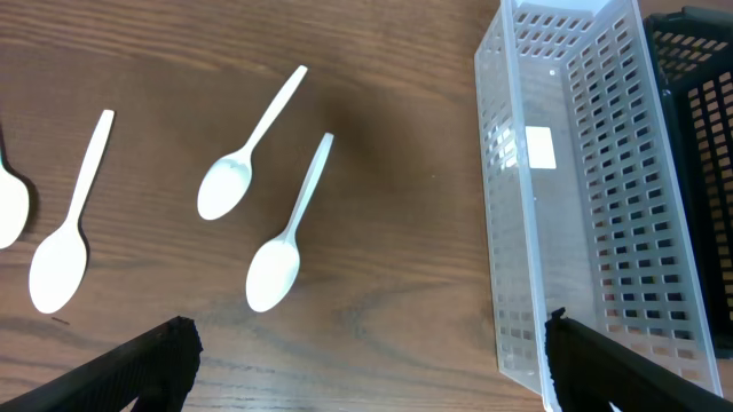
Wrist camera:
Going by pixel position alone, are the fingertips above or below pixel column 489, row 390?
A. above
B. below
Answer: A
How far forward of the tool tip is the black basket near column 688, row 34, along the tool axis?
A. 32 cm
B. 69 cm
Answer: A
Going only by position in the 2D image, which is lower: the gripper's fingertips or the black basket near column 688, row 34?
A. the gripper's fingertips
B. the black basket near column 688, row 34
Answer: A
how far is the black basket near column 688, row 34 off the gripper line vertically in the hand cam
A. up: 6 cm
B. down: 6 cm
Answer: A
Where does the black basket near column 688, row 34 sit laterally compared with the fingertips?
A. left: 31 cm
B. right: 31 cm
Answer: B
